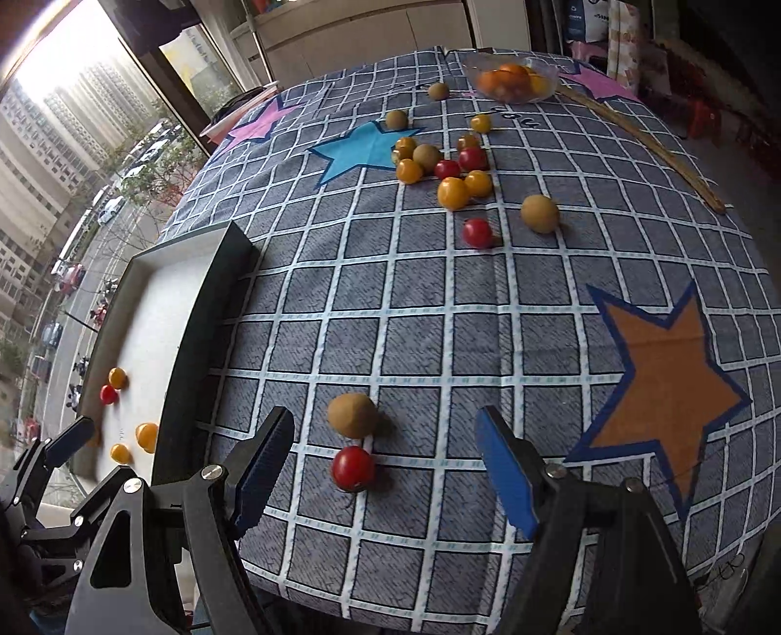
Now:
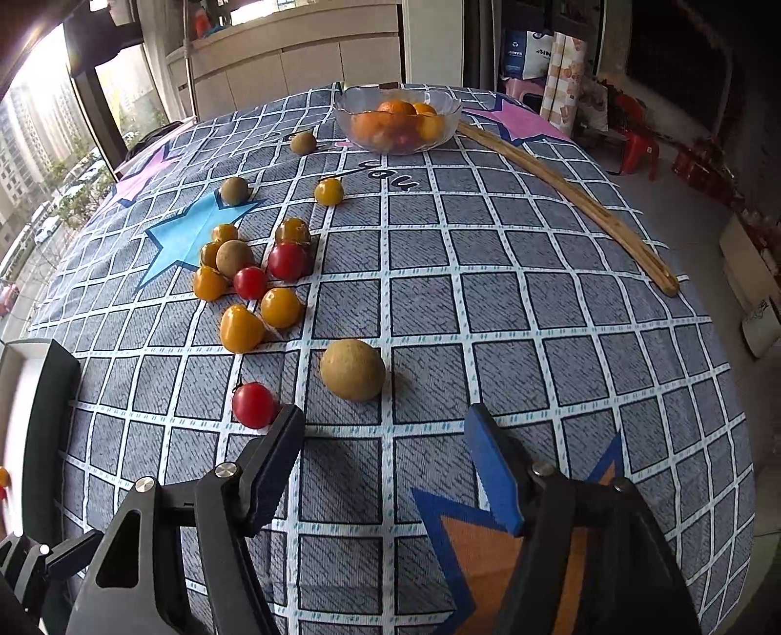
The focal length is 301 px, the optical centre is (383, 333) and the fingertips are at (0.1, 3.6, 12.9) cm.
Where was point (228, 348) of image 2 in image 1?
[443, 205]
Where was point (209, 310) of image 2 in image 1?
[411, 189]
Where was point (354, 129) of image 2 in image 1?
[482, 83]
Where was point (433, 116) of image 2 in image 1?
[541, 77]
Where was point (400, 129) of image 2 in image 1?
[516, 85]
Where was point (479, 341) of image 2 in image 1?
[604, 212]
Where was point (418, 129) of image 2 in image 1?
[530, 86]
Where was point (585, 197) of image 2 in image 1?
[654, 142]
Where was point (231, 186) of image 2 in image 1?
[395, 115]
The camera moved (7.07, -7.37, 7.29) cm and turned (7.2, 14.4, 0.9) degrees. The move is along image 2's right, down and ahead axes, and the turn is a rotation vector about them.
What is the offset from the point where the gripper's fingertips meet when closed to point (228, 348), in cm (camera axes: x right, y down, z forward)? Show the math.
Same point in image 1: (443, 205)
Lens distortion: too large to triangulate
Estimated depth ~ 13.9 cm
Right of the camera ~ -7.9 cm
Down from the camera ~ 0.7 cm
Offset = (right, down, depth) - fingertips = (-7.9, 0.7, 13.9) - (0.1, 3.6, 12.9) = (-8.0, -2.9, 1.0) cm
Would the fingertips close on that exact spot? no
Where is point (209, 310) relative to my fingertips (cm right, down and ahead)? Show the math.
Same point in image 1: (411, 189)
Lens distortion: too large to triangulate
Estimated depth ~ 16.4 cm
Right of the camera ~ -10.8 cm
Down from the camera ~ -1.4 cm
Offset = (right, down, depth) - fingertips = (-10.8, -1.4, 16.4) - (0.1, 3.6, 12.9) = (-10.9, -5.0, 3.5) cm
Would the fingertips close on that exact spot? no
